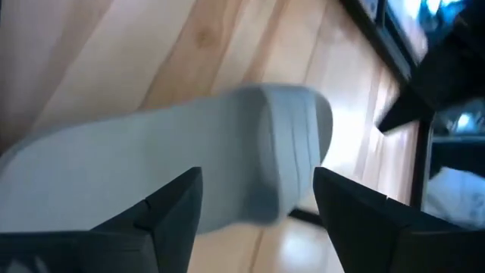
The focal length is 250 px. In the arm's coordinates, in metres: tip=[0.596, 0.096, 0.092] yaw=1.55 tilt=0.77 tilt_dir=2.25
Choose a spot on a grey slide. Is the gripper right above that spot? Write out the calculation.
Grey slide: pixel (189, 152)
Where the gripper would land: (184, 172)
Offset right in the picture ≈ 0.004 m
Offset up in the picture ≈ 0.015 m
Picture right, in the arm's axes = (cos(yaw), sin(yaw)) = (cos(1.55), sin(1.55)) = (0.021, 1.000)
Picture up, in the arm's axes = (-sin(yaw), cos(yaw)) = (-1.000, 0.021)
Move = offset right · picture right + offset up · picture up = 0.004 · (0.021, 1.000) + 0.015 · (-1.000, 0.021) = (-0.015, 0.004) m
Target = tip + move = (0.596, 0.096) + (-0.015, 0.004) = (0.581, 0.100) m
Length of the move = √((-0.015)² + 0.004²) = 0.016 m
Lined up (within 0.02 m)? 0.016 < 0.02, so yes
